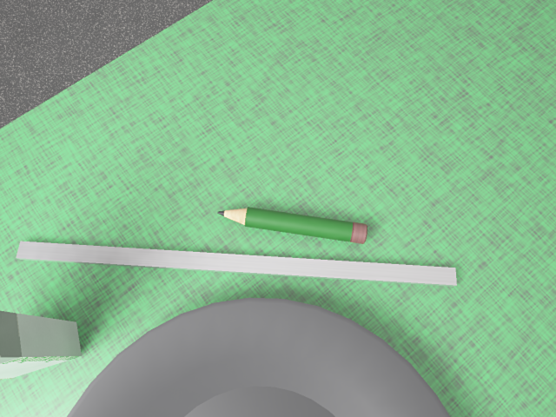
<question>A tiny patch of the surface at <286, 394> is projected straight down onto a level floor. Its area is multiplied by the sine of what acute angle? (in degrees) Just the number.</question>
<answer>90</answer>
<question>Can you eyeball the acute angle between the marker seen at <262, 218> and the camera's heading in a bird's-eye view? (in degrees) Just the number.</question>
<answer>81</answer>
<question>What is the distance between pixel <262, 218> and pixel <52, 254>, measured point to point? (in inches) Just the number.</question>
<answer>5.8</answer>
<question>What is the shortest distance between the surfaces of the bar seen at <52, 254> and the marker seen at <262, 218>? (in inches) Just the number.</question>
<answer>0.5</answer>
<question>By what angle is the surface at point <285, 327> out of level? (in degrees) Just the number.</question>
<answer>24</answer>
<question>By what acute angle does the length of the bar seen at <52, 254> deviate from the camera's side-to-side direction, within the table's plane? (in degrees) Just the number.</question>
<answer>4</answer>
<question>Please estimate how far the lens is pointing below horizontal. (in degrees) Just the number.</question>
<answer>71</answer>
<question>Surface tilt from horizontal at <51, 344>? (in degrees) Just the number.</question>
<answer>90</answer>
